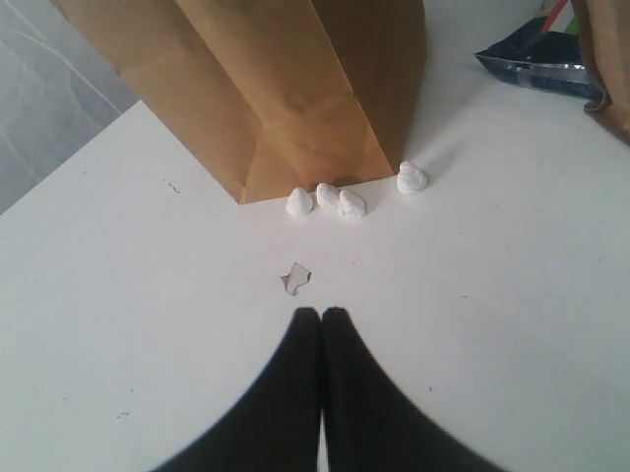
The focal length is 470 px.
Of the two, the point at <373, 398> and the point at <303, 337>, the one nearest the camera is the point at <373, 398>.
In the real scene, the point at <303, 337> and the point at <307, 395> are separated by 0.020 m, point to point.
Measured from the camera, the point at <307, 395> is 0.079 m away.
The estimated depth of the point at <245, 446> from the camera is 0.064 m.
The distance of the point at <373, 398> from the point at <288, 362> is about 0.019 m.
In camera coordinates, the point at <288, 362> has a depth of 0.089 m.
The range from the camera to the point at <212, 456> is 0.061 m.
